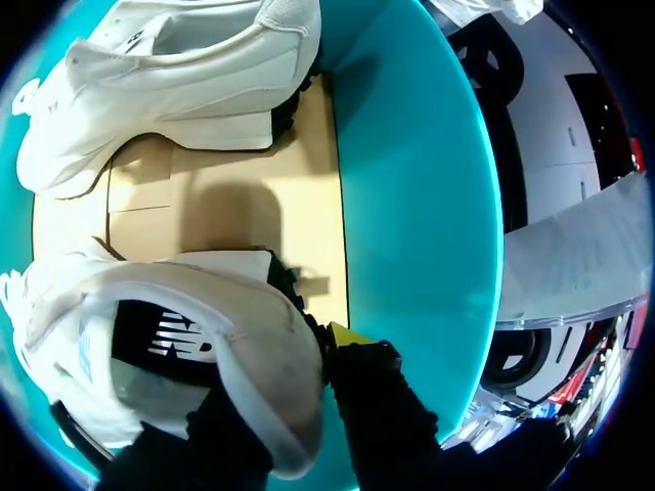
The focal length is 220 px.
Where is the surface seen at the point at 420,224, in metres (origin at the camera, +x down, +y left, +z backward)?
(-0.011, -0.052, -0.104)

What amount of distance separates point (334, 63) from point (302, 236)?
17.8 cm

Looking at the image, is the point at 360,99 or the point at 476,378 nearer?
the point at 476,378

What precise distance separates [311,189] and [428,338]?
141 millimetres

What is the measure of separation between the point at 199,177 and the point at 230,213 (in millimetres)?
40

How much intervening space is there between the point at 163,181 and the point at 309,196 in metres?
0.12

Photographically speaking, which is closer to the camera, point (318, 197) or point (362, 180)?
point (362, 180)

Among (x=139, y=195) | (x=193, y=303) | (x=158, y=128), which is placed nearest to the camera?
(x=193, y=303)

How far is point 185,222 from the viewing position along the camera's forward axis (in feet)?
0.47

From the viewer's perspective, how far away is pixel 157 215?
0.435ft

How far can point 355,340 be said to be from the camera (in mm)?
92

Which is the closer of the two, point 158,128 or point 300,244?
point 158,128

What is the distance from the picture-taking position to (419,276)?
108mm

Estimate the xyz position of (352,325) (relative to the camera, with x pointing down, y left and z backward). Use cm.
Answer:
(7.2, -2.9, -18.3)

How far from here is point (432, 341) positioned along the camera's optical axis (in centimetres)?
9.8

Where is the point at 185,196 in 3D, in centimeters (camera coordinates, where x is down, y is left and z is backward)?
(-3.7, 10.4, -14.1)

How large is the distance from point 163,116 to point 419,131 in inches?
5.71

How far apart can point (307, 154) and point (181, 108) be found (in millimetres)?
113

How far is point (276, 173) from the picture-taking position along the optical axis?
0.17m

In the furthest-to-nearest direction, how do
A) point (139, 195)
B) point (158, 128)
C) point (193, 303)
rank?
point (139, 195) > point (158, 128) > point (193, 303)

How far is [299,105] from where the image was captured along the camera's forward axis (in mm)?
172

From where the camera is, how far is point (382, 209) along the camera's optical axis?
0.441 feet

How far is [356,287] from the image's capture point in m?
0.17
